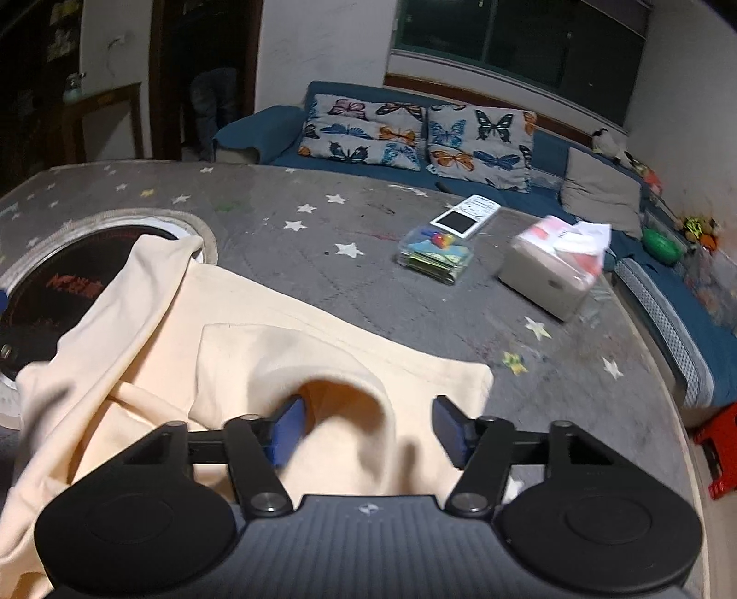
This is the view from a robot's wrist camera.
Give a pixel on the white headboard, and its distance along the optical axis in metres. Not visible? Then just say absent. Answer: absent
Checking: how far is point (605,141) from point (452,537)? Answer: 2.473m.
What's the camera's distance to the remote? Not visible? Then just say absent. Answer: 0.406m.
Camera-to-tissue box range? Not visible? Then just say absent. Answer: 0.286m.
Of point (555,436) and point (210,280), which has the smaller depth? Answer: Point (555,436).
